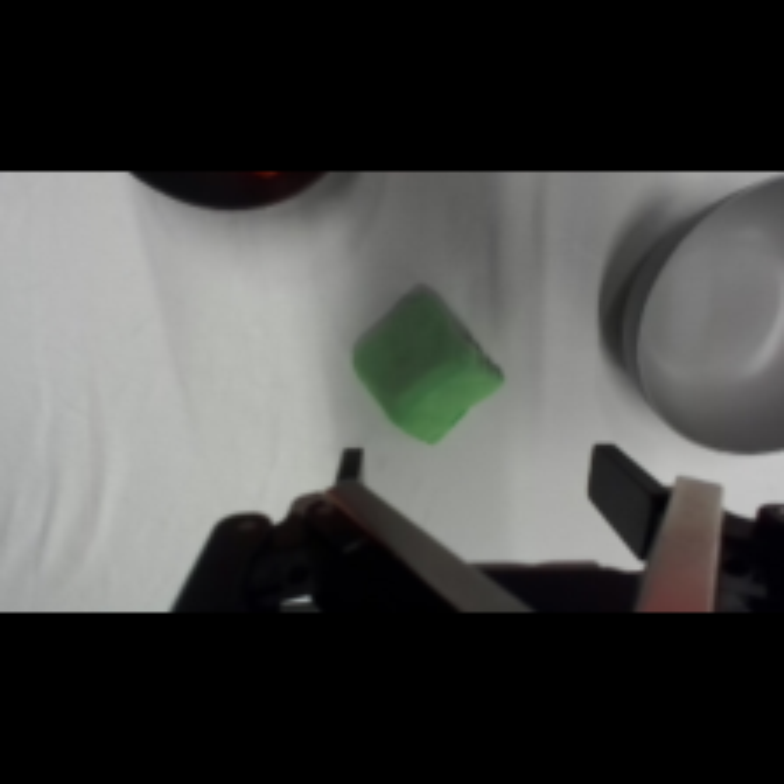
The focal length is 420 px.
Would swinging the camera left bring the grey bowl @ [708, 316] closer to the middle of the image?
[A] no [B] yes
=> [A]
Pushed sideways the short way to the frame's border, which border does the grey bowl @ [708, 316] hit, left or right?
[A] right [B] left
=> [A]
